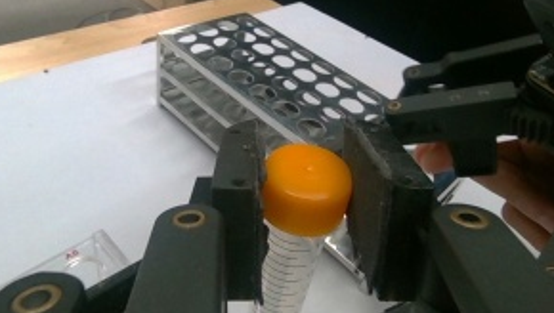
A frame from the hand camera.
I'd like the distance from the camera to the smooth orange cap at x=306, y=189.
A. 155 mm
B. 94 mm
B.
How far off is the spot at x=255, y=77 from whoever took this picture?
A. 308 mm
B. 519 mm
A.
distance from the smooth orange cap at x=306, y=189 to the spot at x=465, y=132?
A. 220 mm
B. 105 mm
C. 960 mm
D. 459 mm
B.
